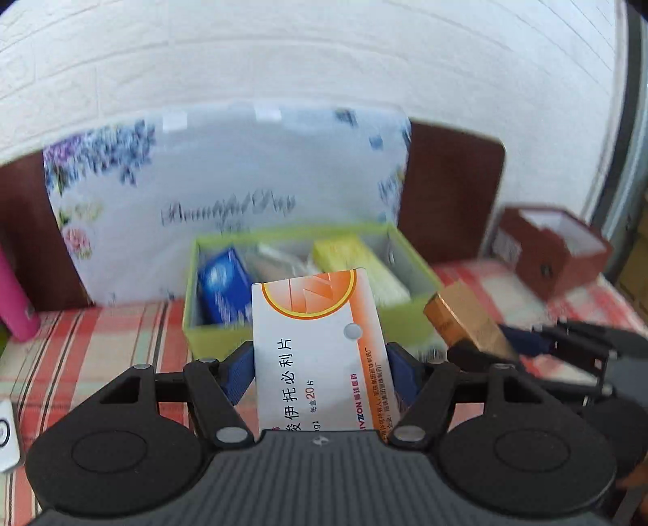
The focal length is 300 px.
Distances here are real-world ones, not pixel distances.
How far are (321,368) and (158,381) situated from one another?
2.83 inches

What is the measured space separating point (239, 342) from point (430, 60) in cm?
42.9

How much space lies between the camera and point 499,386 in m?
0.07

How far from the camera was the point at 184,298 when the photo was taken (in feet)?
1.35

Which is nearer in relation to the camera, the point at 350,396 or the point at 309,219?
the point at 350,396

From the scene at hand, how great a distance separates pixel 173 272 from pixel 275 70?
0.30m

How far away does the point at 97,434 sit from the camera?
4.9cm

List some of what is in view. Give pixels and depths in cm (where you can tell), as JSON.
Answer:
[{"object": "plaid cloth", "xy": [101, 336], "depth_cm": 32.8}, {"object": "brown headboard", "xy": [450, 189], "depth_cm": 42.9}, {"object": "green box", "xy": [211, 323]}]

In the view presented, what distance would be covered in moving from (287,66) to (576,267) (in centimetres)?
55.9

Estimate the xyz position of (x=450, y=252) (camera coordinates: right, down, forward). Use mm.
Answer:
(237, -39, 508)

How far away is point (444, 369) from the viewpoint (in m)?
0.09

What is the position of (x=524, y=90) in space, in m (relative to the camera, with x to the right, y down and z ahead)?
(0.365, -0.327, 0.369)

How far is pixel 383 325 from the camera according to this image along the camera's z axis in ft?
1.01

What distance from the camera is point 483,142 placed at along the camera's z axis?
39.4 centimetres

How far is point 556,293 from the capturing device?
42.2cm

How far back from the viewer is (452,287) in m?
0.19

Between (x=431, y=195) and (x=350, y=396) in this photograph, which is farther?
(x=431, y=195)

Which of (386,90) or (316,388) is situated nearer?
(316,388)
